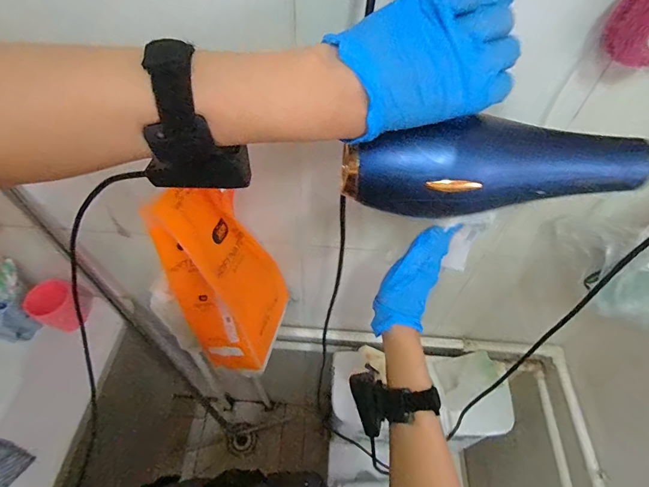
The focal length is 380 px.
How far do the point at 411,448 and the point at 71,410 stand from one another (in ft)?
2.109

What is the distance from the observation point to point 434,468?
15.69 inches

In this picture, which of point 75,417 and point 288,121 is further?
point 75,417

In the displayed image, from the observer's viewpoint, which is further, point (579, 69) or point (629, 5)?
point (579, 69)

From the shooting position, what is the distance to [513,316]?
772 millimetres

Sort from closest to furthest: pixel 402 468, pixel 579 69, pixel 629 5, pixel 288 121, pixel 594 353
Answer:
pixel 288 121 → pixel 629 5 → pixel 579 69 → pixel 402 468 → pixel 594 353

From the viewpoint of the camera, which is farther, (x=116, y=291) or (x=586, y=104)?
(x=116, y=291)

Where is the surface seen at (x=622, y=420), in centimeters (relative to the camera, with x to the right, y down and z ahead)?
(55.3, 32.8, 69.8)

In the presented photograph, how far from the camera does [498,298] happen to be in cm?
72.7

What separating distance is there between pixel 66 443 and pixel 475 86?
2.782ft

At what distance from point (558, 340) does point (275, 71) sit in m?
0.897

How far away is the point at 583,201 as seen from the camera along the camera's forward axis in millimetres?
507

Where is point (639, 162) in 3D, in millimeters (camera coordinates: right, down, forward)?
(253, -65, 302)

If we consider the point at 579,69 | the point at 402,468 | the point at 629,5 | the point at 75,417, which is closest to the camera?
the point at 629,5

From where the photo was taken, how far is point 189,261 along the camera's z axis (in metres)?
0.504

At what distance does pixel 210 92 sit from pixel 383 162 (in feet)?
0.462

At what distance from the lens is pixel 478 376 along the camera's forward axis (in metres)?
0.817

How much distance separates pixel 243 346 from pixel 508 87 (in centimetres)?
47.8

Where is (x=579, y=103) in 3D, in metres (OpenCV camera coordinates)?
(0.265, -0.146, 0.393)

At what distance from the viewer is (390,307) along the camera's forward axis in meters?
0.437

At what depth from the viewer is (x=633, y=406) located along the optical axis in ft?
2.235

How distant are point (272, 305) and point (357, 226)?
20.8cm

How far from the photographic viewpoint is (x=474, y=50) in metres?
0.245
